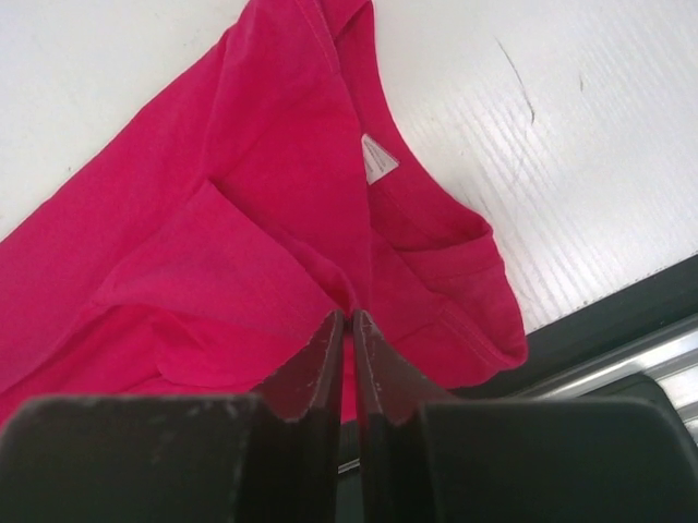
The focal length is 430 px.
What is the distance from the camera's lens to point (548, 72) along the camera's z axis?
22.1 cm

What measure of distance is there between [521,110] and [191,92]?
0.20m

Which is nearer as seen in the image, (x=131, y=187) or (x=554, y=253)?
(x=554, y=253)

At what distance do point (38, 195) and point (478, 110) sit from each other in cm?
31.5

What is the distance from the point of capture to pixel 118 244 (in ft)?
0.96

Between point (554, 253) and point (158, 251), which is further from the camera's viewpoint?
point (158, 251)

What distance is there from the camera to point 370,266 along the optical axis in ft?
0.81

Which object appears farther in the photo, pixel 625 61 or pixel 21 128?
pixel 21 128

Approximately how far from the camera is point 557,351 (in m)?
0.25

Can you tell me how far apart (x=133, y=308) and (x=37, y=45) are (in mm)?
192

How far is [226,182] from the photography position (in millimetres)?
268

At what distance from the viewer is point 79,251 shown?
0.993 ft

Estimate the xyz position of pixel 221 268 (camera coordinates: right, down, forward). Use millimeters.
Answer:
(-80, 1, 266)

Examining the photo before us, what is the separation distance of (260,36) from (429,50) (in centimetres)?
9.4

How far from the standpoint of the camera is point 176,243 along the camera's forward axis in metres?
0.28

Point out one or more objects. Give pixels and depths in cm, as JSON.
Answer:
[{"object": "collar", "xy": [410, 202], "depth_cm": 24.3}]

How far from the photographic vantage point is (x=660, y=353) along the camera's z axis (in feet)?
0.77

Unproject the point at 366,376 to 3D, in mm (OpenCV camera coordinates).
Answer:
(4, 23, 89)
